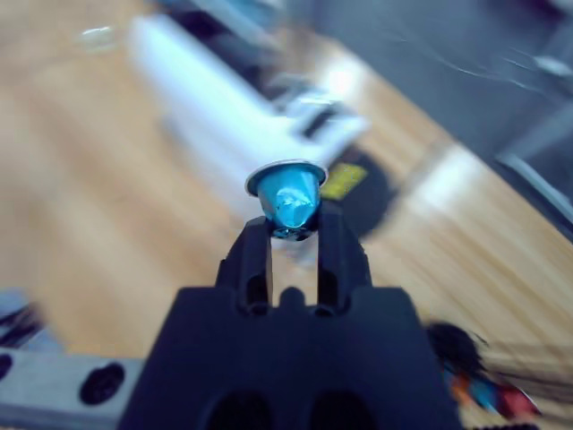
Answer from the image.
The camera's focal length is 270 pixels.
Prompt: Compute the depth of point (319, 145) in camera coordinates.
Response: about 20.1 cm

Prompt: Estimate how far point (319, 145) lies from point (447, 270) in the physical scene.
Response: about 34.8 cm

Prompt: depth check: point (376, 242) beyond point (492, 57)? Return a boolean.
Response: false

